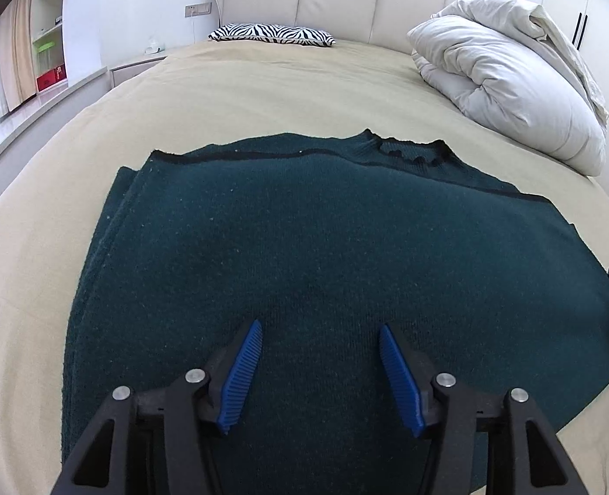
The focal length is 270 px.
Which of point <266, 61> and the rolled white duvet at <507, 78> is at the greater distance from the camera? Answer: point <266, 61>
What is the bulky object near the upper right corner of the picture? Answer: It is a bundled-up white duvet.
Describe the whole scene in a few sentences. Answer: A dark teal garment is laid out on a bed with a beige cover, with a black two-fingered gripper with blue pads in front of it. A black-and-white striped pillow and a bunched white duvet lie farther back on the bed. Pale walls and an open shelf area can be seen in the background.
Is the beige bed at <233, 87> more distant from the camera than 23 inches? Answer: Nope
Looking at this photo, what's the depth of the zebra-print pillow at <272, 34> (inches)? Just the number. Answer: 37.0
How far do you reckon point <147, 109> is from the beige bed at <233, 87> (inches)? Just the number. Answer: 5.4
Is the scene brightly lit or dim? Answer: The scene is brightly lit.
